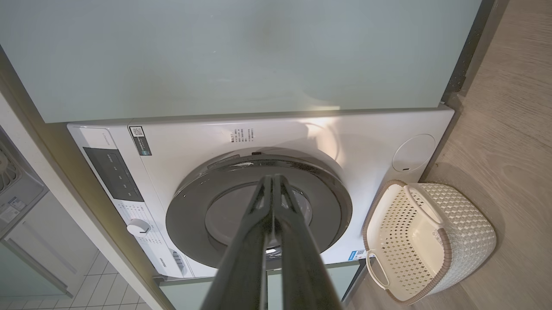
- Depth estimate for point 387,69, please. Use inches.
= 15.1
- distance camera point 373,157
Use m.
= 0.498
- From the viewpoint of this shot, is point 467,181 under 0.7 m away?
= yes
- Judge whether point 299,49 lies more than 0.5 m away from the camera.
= no
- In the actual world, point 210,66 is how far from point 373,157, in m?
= 0.401
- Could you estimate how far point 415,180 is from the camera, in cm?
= 56.7
